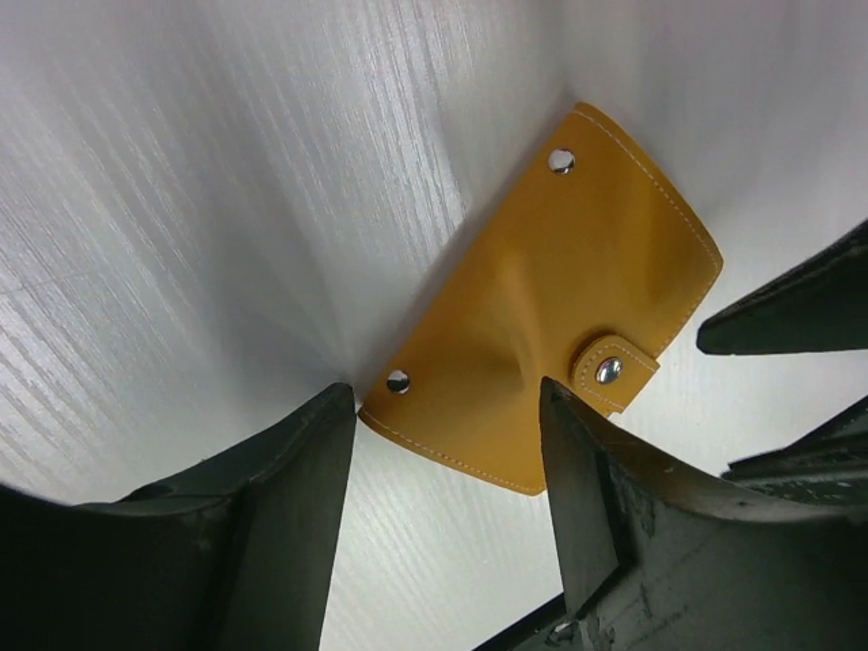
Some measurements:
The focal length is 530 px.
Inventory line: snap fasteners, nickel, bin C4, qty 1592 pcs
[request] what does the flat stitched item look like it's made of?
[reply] It looks like leather or imitation leather.
[request] Tell me the distance from the viewpoint to the holder @ column 543, row 299.
[reply] Approximately 15.0 cm
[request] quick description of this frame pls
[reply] A mustard-coloured, leather-like piece with stitched edges and shiny snaps lies on a pale, streaky surface, with dark gripper fingers reaching in from the bottom and right.
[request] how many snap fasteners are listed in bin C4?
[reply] 1592 pcs
[request] For a 7.1 cm opening, is the holder @ column 543, row 299 narrow enough?
[reply] No
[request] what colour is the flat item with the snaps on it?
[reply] It's a mustard or brownish-yellow colour.
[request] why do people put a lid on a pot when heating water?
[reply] The lid traps heat and steam, so the water boils sooner.
